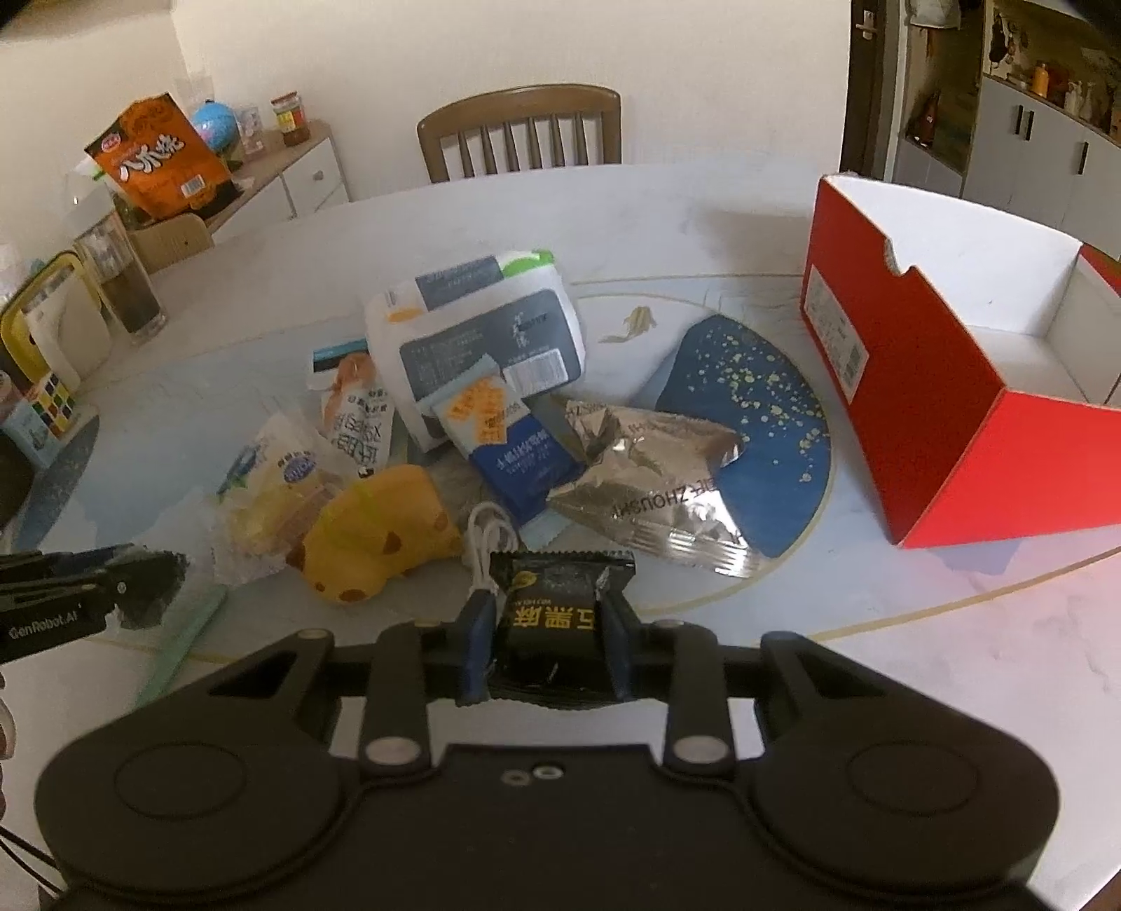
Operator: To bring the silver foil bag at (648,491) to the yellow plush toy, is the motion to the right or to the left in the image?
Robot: left
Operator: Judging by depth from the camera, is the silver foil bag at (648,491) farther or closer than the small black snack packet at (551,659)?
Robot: farther
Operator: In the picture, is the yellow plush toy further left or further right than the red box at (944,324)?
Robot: left
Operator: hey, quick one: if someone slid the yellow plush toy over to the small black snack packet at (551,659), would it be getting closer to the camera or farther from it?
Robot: closer
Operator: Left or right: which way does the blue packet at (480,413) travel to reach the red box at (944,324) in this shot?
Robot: right
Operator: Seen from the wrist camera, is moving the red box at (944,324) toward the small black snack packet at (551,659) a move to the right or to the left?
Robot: left
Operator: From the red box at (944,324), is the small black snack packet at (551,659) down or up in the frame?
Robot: down
